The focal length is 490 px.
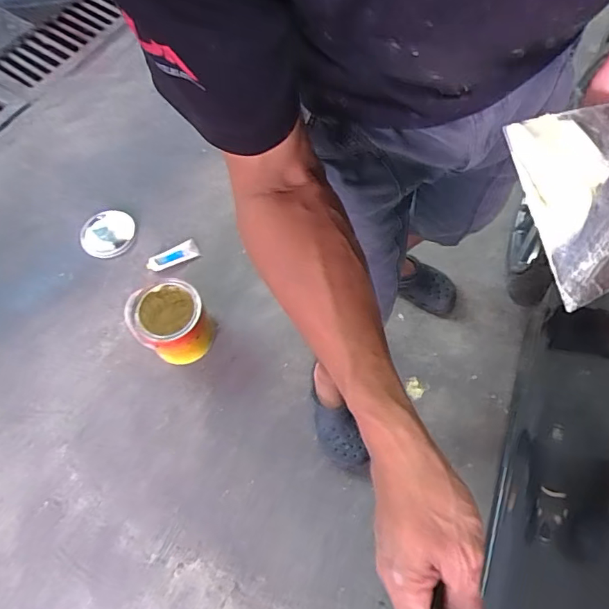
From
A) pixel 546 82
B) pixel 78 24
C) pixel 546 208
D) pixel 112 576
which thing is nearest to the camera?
pixel 546 208

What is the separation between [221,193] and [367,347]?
125.5 cm

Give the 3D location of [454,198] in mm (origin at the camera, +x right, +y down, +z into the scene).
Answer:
(236, -166, 777)

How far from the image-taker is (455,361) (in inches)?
47.39

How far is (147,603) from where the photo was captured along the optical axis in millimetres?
1004

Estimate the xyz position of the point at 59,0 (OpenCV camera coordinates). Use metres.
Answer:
(-1.016, -1.264, 2.055)

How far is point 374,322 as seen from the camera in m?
0.369

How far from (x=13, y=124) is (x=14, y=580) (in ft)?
4.689

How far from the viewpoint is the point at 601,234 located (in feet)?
1.028

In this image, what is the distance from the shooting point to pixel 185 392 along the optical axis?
3.991 feet

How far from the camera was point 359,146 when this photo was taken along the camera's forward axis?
540 mm

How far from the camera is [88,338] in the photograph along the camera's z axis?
4.137ft

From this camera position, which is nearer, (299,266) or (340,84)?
(299,266)

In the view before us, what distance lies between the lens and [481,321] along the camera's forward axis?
1.259 meters

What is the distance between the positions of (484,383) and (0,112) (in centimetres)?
198.3

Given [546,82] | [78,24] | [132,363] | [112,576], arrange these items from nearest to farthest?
[546,82], [112,576], [132,363], [78,24]

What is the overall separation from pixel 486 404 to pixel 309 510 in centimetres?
47.7

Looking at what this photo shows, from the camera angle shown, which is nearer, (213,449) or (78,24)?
(213,449)

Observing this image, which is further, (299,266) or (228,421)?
(228,421)

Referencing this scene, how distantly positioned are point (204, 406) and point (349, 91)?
87.9 centimetres

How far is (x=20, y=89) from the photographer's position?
194.4cm

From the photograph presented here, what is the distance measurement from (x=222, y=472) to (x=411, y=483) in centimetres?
87.4

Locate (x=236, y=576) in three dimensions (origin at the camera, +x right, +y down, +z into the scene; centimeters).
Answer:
(-14.1, 56.0, 101.7)
